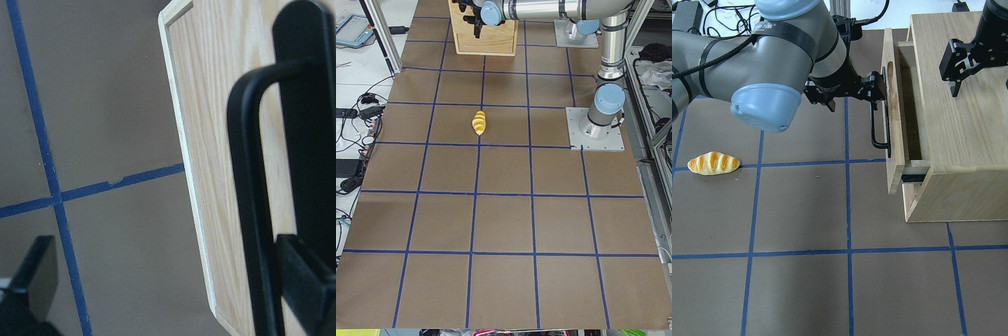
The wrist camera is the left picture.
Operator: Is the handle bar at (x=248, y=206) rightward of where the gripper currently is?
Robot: yes
